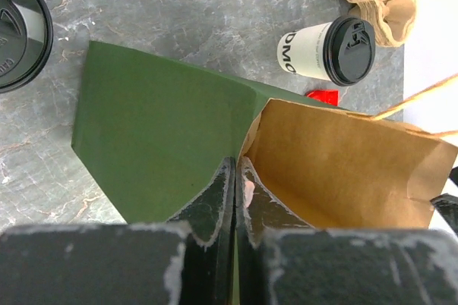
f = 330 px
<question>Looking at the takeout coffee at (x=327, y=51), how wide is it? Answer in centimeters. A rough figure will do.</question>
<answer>My estimate is 7 centimeters.</answer>
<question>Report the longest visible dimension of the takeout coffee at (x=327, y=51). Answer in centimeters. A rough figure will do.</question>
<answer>Around 13 centimeters, longest side.</answer>
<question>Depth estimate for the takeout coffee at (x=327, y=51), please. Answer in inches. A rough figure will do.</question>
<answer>Approximately 16 inches.</answer>
